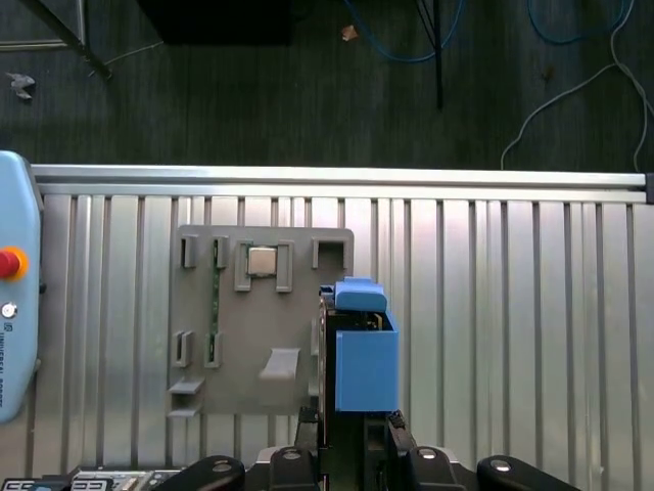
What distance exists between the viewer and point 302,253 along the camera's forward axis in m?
0.47

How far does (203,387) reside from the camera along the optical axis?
460mm

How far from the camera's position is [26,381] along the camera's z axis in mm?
431

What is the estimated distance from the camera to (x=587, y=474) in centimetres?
47.8

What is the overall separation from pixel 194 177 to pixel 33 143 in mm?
1188

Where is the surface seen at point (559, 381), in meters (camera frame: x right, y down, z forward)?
(0.280, 0.157, 0.482)

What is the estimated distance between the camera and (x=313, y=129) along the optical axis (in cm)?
131.9

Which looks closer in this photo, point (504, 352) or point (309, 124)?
point (504, 352)

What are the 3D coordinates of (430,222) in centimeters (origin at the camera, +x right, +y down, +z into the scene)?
(12.5, -3.3, 48.7)

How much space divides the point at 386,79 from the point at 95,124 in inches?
38.24

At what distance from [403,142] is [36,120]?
1207 mm

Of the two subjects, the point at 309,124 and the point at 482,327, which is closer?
the point at 482,327

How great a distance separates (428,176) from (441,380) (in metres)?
0.24

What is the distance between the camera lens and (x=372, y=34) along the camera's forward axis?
133.7cm

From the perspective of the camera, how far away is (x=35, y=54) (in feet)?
4.34

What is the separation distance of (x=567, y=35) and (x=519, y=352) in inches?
53.29

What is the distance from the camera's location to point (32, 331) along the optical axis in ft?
1.41

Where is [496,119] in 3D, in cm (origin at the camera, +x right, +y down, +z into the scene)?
(55.9, -43.3, 133.0)

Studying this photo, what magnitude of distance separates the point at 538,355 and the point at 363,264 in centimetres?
23.8

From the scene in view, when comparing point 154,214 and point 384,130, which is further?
point 384,130

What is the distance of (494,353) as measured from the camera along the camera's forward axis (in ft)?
1.58
